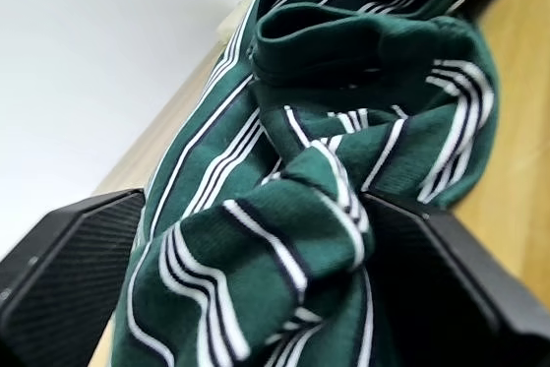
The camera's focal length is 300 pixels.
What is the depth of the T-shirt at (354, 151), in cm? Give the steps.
True size ~ 12.7 cm
Edge pixels: (194, 111), (475, 182)
Size in pixels = sqrt((475 - 194)**2 + (182 - 111)**2) = 290 px
Distance = focal length * true size / size in pixels = 300 * 12.7 / 290 = 13.1 cm
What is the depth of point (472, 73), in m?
0.099
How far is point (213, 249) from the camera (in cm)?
7.6
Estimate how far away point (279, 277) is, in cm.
7.0
